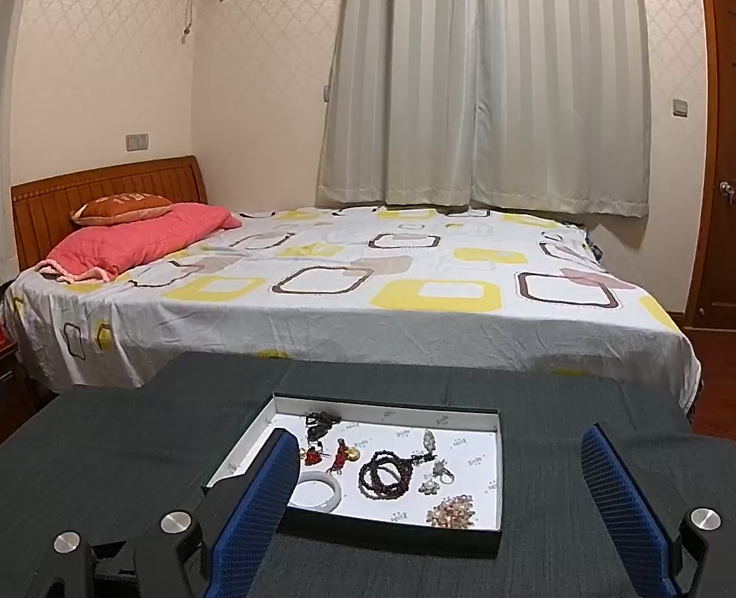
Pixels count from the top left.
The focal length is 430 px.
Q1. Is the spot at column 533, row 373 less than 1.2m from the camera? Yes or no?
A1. Yes.

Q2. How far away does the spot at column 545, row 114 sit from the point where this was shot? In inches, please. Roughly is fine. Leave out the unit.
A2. 70

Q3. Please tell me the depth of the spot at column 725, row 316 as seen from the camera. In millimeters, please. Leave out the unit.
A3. 1841

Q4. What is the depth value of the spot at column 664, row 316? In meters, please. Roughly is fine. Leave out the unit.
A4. 0.72

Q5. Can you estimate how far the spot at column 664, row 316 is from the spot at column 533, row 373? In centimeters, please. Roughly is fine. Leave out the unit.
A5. 32

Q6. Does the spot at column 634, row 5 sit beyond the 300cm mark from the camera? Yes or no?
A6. No.

